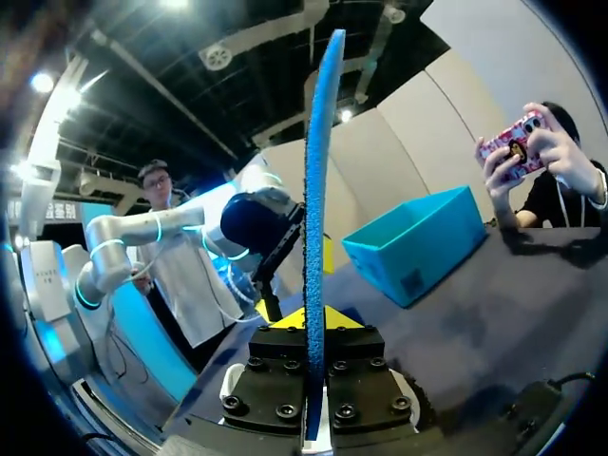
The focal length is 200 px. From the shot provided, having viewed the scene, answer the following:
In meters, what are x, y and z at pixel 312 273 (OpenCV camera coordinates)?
(-0.002, 0.014, 0.069)

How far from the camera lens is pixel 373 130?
202.2 centimetres

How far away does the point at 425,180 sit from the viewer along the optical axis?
6.564 ft

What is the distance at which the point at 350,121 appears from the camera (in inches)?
80.48

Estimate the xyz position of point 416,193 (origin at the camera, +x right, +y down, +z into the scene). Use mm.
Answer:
(1120, -457, 2035)

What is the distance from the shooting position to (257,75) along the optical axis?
10.272ft

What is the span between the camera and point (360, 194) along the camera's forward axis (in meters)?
2.119

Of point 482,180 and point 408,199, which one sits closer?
point 482,180

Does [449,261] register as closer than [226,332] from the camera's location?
Yes

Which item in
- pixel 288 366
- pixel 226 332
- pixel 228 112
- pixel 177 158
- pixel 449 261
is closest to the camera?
pixel 288 366

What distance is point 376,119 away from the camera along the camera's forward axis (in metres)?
2.002

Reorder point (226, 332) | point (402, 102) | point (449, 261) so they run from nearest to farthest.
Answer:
1. point (449, 261)
2. point (226, 332)
3. point (402, 102)

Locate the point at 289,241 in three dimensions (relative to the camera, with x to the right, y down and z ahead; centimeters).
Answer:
(-3.8, 1.1, 26.9)

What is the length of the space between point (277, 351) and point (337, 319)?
3.8cm

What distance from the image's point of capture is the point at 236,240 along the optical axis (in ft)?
0.845

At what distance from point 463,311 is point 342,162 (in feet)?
6.819

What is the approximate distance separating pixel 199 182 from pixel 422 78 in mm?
6058

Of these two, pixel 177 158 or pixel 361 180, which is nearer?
pixel 361 180

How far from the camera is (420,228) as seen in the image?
35.5cm

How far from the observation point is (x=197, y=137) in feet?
12.853

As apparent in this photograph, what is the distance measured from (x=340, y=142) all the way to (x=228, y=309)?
6.497 ft

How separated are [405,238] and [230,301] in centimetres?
89.4

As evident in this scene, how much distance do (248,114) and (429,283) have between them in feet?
17.226
